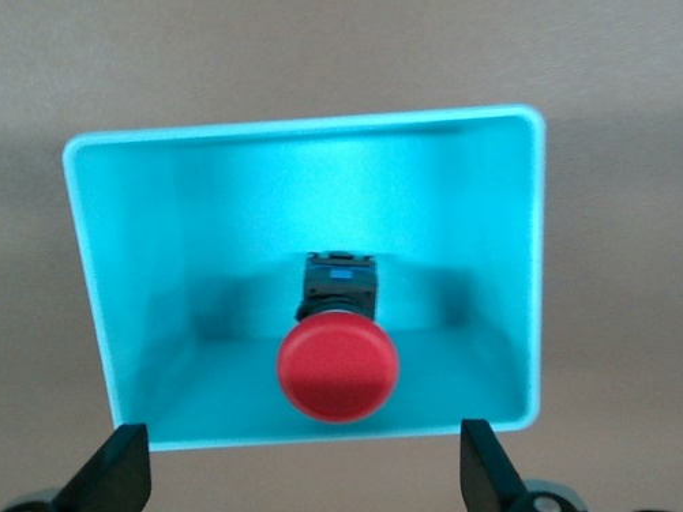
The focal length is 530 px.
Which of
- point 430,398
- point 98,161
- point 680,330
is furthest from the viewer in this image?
point 680,330

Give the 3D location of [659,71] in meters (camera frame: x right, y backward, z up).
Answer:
(0.132, -0.215, 0.077)

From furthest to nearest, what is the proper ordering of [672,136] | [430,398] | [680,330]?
[680,330]
[672,136]
[430,398]

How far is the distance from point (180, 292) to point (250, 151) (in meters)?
0.068

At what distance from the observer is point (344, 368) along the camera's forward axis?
16.8cm

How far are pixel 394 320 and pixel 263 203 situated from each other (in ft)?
0.263

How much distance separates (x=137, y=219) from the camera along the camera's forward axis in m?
0.191

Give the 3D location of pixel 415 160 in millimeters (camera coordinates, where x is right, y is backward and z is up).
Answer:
(32, -226, 41)

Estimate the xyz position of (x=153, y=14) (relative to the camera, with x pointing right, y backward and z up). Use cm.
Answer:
(-7.6, -20.8, 9.8)

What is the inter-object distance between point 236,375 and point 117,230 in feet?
0.260

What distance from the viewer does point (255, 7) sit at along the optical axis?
208mm

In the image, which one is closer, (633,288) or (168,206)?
(168,206)

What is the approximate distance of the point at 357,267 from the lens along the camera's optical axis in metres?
0.217

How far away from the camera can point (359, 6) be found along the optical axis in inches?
8.18

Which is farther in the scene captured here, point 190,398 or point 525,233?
point 190,398

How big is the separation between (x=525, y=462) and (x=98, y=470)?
21.1cm

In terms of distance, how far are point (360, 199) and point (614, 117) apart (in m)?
0.113

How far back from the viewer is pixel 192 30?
0.210 meters

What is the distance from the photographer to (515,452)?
26.4cm

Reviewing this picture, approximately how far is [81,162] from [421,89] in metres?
0.133

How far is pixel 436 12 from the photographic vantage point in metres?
0.209

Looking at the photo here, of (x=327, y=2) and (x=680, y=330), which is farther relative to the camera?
(x=680, y=330)

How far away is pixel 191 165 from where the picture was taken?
0.226m
